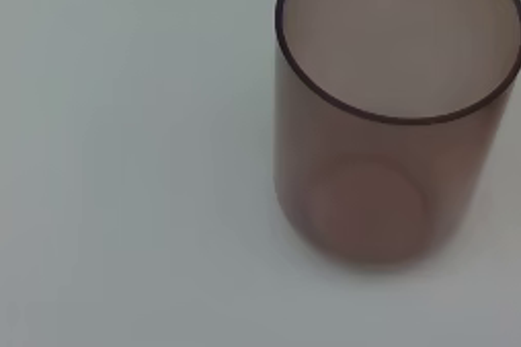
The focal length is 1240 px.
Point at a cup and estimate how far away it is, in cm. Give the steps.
Location: (398, 91)
Edges: (276, 97), (508, 101)
Apparent span = sqrt((508 - 276)^2 + (101 - 97)^2) = 232 px
True span ≈ 6.4 cm
Depth = focal length * true span / apparent span = 1240 * 6.4 / 232 = 34.2 cm
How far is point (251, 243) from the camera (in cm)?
39.3
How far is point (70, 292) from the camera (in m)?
0.38
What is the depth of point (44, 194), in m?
0.40
